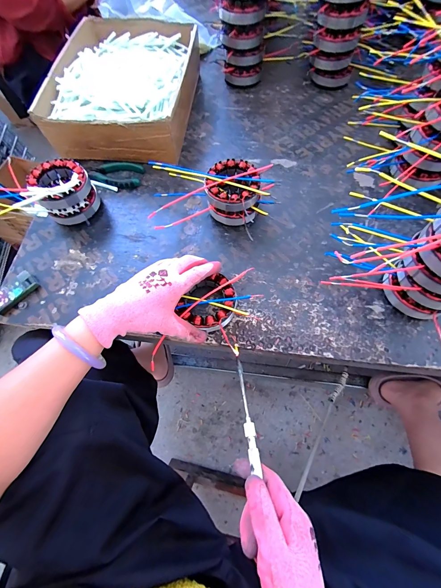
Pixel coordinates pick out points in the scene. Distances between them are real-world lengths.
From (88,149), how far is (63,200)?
0.156m

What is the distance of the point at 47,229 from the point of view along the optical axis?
1.483 feet

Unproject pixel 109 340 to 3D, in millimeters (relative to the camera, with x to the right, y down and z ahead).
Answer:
(-123, 52, 292)

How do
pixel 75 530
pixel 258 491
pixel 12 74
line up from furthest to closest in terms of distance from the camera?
1. pixel 12 74
2. pixel 75 530
3. pixel 258 491

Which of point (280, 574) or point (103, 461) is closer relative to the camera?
point (280, 574)

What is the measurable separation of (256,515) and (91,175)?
0.545 meters

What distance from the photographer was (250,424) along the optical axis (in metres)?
0.309

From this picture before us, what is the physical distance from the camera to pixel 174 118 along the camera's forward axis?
448mm

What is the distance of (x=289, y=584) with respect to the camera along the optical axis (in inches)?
8.28

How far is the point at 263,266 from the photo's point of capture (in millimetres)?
416

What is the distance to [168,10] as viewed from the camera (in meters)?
0.515

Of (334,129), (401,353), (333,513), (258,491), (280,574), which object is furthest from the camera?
(334,129)

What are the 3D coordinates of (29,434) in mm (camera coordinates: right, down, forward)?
(-194, 143, 269)

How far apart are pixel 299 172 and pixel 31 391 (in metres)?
0.519

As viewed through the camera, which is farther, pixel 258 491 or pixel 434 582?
pixel 434 582

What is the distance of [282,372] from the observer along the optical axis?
2.392ft

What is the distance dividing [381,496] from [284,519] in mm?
321

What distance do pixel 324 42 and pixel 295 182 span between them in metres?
0.300

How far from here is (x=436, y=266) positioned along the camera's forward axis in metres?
0.283

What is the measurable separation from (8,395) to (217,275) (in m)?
0.268

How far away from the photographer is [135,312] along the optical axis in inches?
11.68

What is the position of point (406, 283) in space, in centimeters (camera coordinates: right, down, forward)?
(23.8, -1.3, 33.8)
